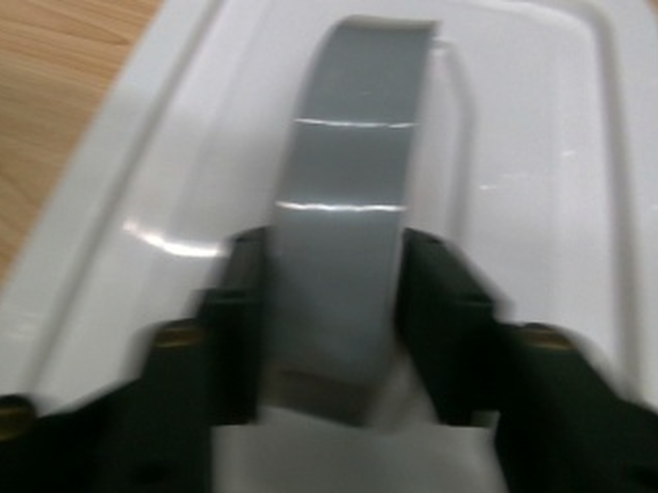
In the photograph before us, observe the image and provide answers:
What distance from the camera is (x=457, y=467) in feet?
0.35

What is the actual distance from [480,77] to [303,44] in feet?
0.21

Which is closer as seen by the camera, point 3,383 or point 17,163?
point 3,383

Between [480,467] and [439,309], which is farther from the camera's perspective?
[480,467]

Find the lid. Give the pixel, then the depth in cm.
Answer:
(564, 194), 14.3 cm

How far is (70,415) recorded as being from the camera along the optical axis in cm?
5.9

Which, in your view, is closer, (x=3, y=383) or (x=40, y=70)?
(x=3, y=383)

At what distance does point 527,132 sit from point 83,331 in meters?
0.15

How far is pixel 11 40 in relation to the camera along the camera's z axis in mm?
151

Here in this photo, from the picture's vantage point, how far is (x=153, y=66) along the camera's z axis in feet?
0.49

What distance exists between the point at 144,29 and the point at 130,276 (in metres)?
0.10

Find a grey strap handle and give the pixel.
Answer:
[358,155]

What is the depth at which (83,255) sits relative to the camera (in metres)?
0.12

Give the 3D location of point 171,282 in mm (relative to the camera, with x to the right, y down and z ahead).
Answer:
(-43, 10, 119)

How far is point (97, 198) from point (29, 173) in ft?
0.08

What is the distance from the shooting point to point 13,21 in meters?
0.15

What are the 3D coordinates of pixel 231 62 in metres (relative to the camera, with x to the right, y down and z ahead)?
(-0.035, -0.065, 0.155)

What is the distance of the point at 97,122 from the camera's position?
5.45 inches

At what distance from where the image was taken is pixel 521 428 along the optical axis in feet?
0.21
